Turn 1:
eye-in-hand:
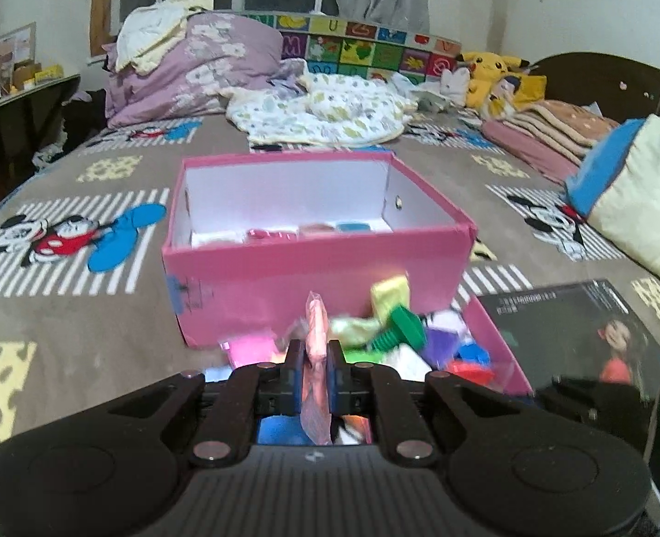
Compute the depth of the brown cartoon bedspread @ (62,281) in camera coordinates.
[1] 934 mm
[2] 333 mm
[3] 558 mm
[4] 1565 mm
[2]
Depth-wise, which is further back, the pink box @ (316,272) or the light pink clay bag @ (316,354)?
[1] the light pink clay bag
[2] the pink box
[2]
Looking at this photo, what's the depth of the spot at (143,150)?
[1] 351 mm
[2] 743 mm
[2]
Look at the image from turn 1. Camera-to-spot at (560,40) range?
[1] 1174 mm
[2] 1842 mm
[1]
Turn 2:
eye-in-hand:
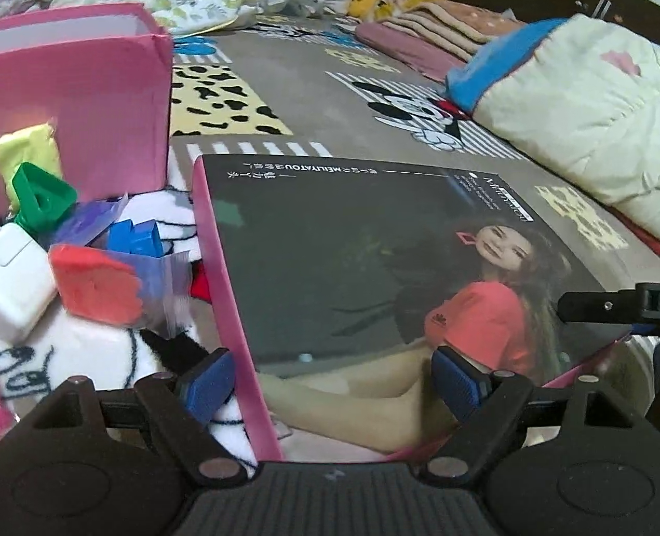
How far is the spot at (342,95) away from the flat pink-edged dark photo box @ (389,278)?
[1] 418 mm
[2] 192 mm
[1]
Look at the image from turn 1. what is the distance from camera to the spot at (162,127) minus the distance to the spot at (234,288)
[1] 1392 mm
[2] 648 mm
[2]
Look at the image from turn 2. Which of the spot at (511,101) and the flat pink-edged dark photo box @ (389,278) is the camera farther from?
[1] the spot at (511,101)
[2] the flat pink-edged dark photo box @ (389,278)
[1]
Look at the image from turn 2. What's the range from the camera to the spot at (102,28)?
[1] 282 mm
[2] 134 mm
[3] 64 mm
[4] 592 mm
[1]
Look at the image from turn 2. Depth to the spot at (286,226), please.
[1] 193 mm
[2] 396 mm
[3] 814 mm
[1]
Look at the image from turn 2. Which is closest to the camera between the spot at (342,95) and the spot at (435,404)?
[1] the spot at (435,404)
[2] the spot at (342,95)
[1]
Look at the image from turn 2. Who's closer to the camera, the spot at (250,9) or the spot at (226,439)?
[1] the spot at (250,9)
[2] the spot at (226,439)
[2]
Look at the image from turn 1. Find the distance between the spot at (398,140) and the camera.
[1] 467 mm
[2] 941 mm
[2]
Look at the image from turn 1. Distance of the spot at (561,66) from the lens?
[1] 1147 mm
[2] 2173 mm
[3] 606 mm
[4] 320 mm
[1]
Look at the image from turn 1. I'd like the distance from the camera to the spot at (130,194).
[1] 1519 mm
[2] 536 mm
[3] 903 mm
[2]
